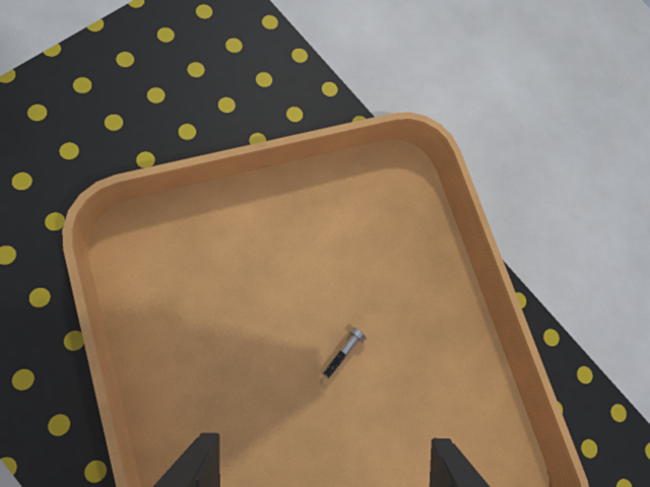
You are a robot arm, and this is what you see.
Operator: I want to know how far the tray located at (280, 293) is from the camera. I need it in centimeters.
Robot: 26.1 centimeters.
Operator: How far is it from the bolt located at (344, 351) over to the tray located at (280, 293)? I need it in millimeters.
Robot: 44 millimeters.
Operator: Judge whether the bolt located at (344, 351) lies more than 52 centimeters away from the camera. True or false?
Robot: False.
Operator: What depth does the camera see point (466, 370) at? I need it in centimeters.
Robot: 26.8 centimeters.
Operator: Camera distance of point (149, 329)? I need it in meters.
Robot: 0.247 meters.
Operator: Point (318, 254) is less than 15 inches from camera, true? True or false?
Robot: True.
